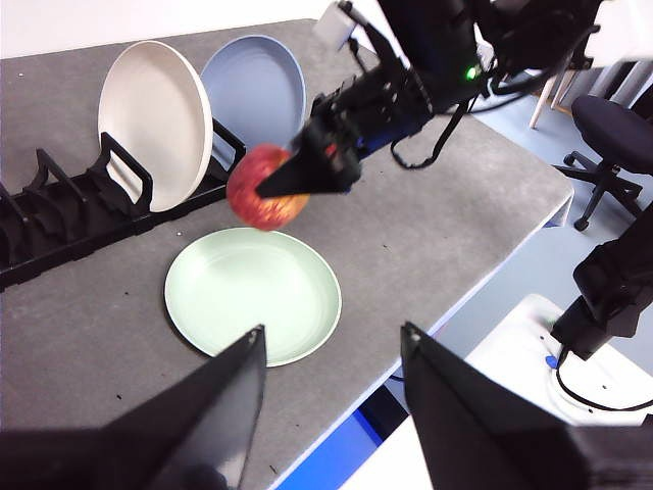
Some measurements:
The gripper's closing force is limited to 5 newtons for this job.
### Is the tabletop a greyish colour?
Yes, it is grey.

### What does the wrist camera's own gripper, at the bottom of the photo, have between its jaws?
Nothing, its jaws are empty.

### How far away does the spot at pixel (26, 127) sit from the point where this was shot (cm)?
Approximately 66.4 cm

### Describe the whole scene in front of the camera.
A grey table holds a pale green plate lying flat, with a white plate and a blue plate standing in a black rack behind it. A black robot arm reaches in from the upper right with a round red object at its gripper. The dark jaws of another gripper show at the bottom, and a wheeled seat stands on the floor to the right.

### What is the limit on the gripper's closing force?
The closing force is limited to 5 newtons.

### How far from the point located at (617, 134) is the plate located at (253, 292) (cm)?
Approximately 201.1 cm

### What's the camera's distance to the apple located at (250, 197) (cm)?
Approximately 43.7 cm

